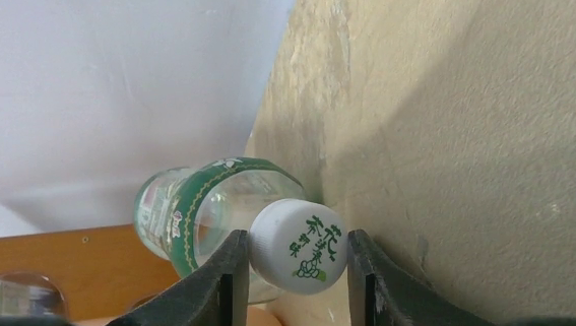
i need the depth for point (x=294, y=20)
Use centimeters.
That's 21.1 cm.
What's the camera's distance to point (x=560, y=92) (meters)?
Around 0.070 m.
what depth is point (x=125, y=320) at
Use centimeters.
Roughly 7.5 cm from the viewpoint.
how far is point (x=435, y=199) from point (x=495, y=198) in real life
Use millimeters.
That's roughly 21 mm.
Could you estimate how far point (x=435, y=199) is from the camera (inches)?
It's roughly 4.2 in from the lens.
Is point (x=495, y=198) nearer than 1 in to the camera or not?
no
